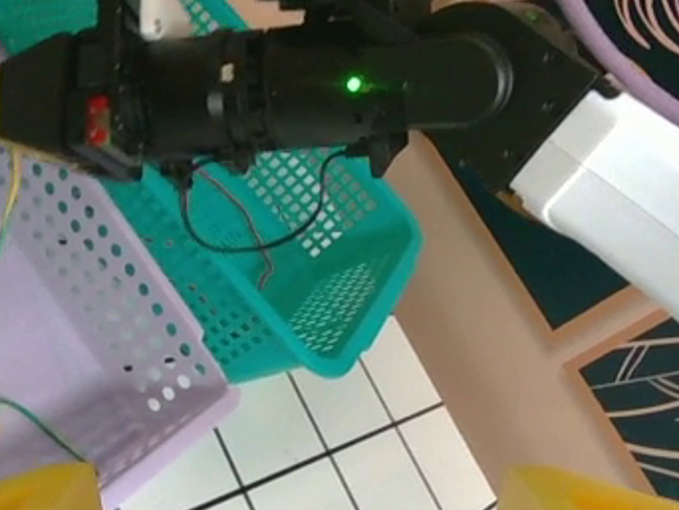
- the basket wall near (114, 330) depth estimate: 19.6 inches
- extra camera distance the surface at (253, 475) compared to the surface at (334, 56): 9.0 inches
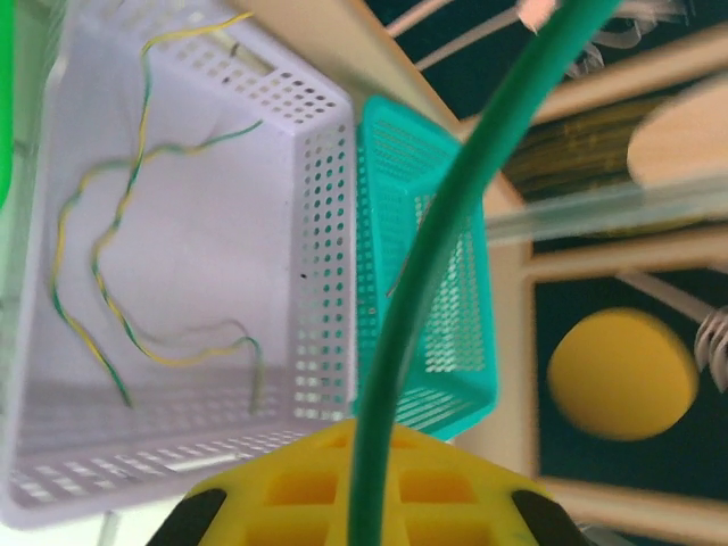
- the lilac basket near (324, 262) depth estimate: 17.3 inches
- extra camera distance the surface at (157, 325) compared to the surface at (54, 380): 2.3 inches
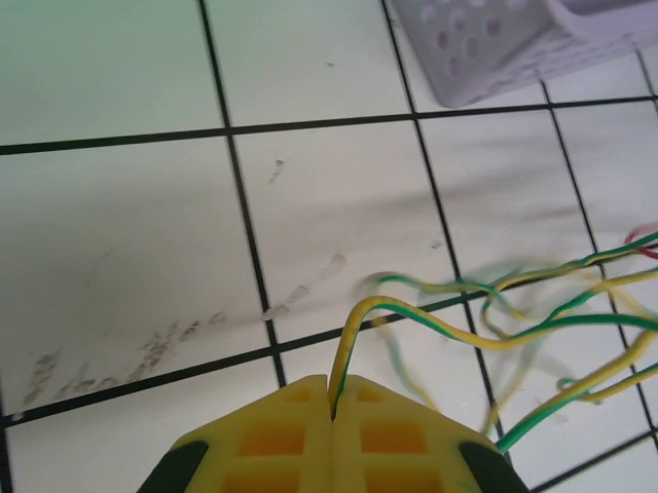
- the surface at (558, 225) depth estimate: 9.3 inches
